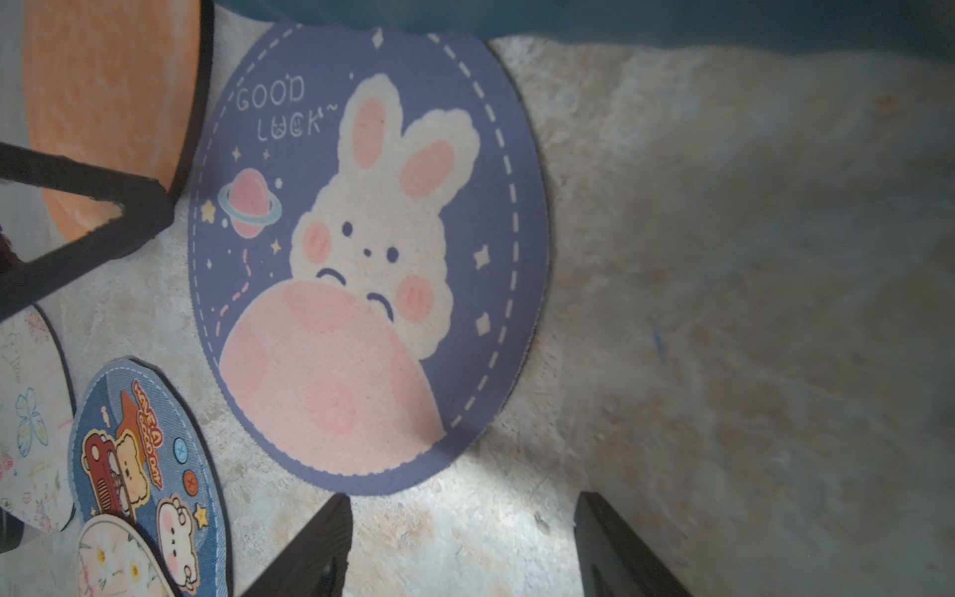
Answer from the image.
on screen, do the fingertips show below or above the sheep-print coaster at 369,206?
below

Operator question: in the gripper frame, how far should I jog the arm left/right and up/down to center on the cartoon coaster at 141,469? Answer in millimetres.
207 mm to the left, 90 mm down

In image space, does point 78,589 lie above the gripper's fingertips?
no

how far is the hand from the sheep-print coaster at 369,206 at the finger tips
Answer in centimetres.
9.9 cm

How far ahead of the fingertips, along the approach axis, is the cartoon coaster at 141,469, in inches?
3.3 in

